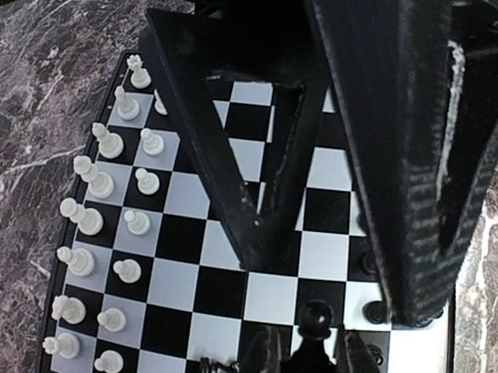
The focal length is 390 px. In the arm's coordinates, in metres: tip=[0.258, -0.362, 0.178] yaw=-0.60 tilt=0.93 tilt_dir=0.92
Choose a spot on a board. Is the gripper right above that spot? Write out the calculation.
Board: pixel (193, 306)
Where the gripper would land: (288, 342)
Error right in the image ≈ -0.062 m
Error up in the image ≈ 0.021 m
Image right, in the arm's axes = (cos(yaw), sin(yaw)) = (cos(-0.60), sin(-0.60)) = (0.825, -0.565)
Image up, in the arm's axes = (-sin(yaw), cos(yaw)) = (0.565, 0.825)
Move = error right × image right + error up × image up = -0.062 × (0.825, -0.565) + 0.021 × (0.565, 0.825) = (-0.039, 0.052) m
Target = tip + move = (0.258, -0.362) + (-0.039, 0.052) = (0.219, -0.310) m
Distance to move = √((-0.039)² + 0.052²) = 0.065 m
Lined up (within 0.02 m)? 0.065 ≥ 0.02, so no
